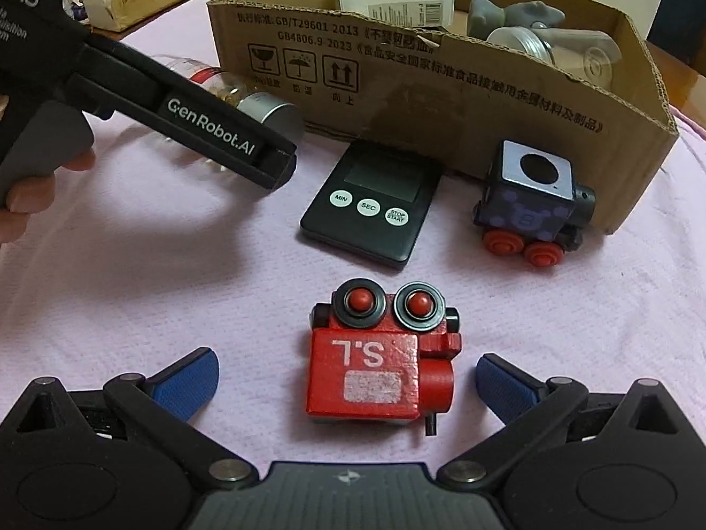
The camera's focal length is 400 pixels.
### Treating the image as a 2D array with row 0 at the bottom, is the red toy train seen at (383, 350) in a higher-numbered row than the black timer?
no

### If the rule is 'grab the red toy train unless it is farther from the camera than the black timer', should the red toy train be grabbed?
yes

### Switching sharp focus from the black timer to the red toy train, should the focus distance move farther or nearer?
nearer

